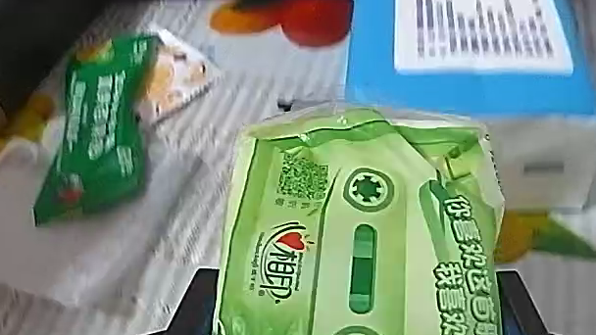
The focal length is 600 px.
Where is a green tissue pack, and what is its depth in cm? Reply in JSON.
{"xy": [358, 332], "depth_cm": 9.6}
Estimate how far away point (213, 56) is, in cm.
31.6
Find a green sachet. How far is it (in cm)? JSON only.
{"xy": [97, 168], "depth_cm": 25.1}
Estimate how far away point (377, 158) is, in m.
0.118
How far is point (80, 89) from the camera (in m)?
0.289
